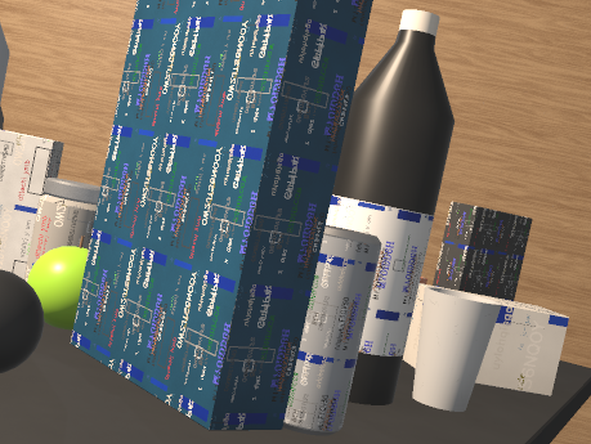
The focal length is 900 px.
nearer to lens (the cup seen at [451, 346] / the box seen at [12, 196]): the cup
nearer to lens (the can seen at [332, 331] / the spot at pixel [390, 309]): the can seen at [332, 331]
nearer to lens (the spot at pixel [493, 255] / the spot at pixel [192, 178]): the spot at pixel [192, 178]
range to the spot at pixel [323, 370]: 57.9 centimeters
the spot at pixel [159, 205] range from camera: 62.2 centimeters
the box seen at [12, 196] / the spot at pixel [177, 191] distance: 36.7 centimeters
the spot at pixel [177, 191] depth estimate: 60.7 centimeters
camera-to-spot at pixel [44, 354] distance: 64.5 centimeters
